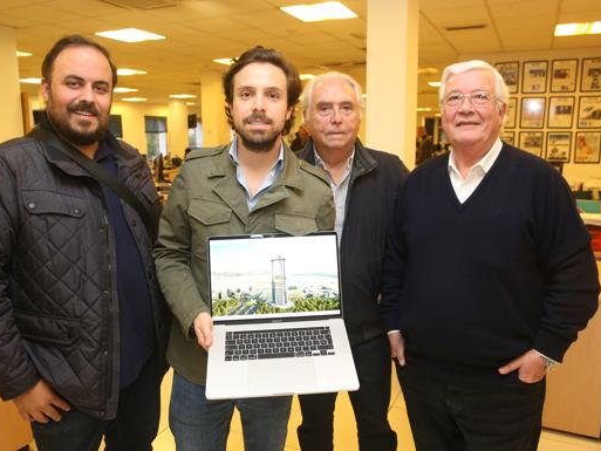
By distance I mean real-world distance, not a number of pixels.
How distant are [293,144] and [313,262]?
4.79 meters

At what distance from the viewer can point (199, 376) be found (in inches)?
56.3

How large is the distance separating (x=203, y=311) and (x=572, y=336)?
3.51ft

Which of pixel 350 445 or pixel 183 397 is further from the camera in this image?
pixel 350 445

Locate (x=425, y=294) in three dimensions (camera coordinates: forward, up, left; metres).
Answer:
(1.48, -0.22, -0.39)

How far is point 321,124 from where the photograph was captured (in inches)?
69.9

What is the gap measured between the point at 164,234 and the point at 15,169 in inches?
17.2

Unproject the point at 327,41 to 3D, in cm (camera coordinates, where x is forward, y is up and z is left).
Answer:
(723, 281, -41)

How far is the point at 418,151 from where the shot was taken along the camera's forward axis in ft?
34.5

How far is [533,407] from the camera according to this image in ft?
4.87

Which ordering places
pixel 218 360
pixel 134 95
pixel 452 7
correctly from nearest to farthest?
pixel 218 360, pixel 452 7, pixel 134 95

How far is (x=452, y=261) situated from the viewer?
1.43 meters

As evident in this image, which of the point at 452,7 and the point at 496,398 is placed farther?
the point at 452,7

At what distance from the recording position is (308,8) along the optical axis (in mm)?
5415

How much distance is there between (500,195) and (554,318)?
0.38 meters

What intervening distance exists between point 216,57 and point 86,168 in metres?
7.74

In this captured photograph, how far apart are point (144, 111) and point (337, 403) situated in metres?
17.7

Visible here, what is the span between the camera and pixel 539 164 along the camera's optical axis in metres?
1.41

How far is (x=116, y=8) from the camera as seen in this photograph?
17.5 ft

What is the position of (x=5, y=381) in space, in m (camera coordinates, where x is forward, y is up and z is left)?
(1.24, -0.41, 0.78)

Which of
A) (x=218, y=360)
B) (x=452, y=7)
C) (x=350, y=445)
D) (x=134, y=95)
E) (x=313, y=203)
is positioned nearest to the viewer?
(x=218, y=360)

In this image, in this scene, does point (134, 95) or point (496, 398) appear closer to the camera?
point (496, 398)

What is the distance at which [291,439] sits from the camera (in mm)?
2502
